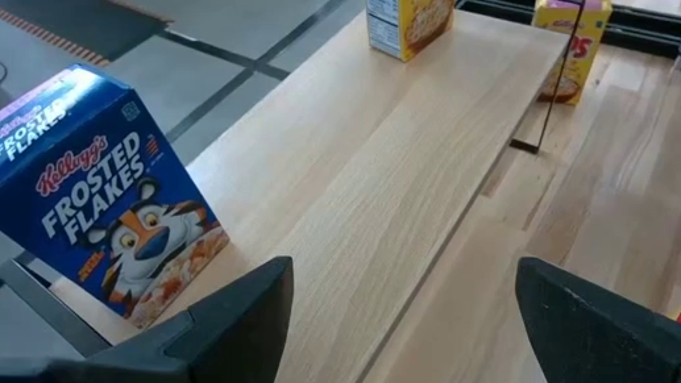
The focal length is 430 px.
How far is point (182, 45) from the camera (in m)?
2.352
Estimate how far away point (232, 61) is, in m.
2.200
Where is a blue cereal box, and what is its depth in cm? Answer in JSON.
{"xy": [66, 169], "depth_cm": 17.0}
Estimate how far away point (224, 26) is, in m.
2.430
